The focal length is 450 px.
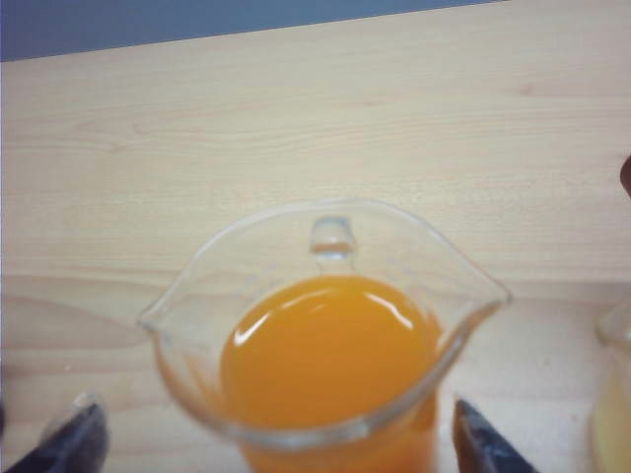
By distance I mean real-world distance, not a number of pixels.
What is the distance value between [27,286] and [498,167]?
0.223 m

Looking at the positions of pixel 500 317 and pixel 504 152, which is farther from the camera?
pixel 504 152

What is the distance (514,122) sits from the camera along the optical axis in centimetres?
24.6

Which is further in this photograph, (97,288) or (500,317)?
(97,288)

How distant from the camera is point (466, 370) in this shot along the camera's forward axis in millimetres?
137

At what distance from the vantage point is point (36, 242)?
225mm

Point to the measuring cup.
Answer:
(325,336)

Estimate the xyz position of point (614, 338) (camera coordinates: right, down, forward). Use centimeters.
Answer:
(9.0, 3.2, 13.8)

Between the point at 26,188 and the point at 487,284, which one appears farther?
the point at 26,188

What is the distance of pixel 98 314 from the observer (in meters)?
0.179

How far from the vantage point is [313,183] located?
0.229 meters

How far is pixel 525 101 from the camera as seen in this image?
0.263 meters

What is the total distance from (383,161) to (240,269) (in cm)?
9.8

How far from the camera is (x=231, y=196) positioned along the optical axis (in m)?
0.231

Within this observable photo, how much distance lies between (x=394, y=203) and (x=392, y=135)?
0.213ft

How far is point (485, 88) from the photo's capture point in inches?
11.17

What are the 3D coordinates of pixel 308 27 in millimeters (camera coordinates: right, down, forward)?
(-13, -205, 443)

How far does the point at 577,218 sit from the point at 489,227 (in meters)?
0.034
